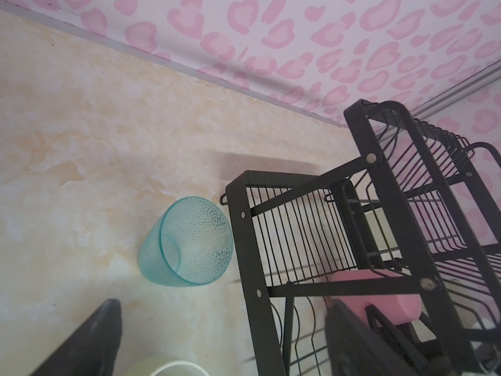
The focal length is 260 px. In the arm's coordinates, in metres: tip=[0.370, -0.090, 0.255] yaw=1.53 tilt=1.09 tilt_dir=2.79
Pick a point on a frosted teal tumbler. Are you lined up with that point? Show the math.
Frosted teal tumbler: pixel (186, 251)
Spot straight below the gripper: (101, 327)
Offset right in the picture ~ 0.084 m
Offset up in the picture ~ 0.081 m
Picture right, in the arm's axes = (cos(yaw), sin(yaw)) = (cos(1.53), sin(1.53)) = (0.041, 0.999)
Picture up, in the arm's axes = (-sin(yaw), cos(yaw)) = (-0.999, 0.041)
Move = offset right * picture right + offset up * picture up = 0.084 * (0.041, 0.999) + 0.081 * (-0.999, 0.041) = (-0.077, 0.087) m
Goal = tip + move = (0.370, -0.090) + (-0.077, 0.087) = (0.293, -0.003) m
Distance to move = sqrt((-0.077)**2 + 0.087**2) = 0.116 m
Lined up (within 0.02 m)? 0.116 >= 0.02, so no
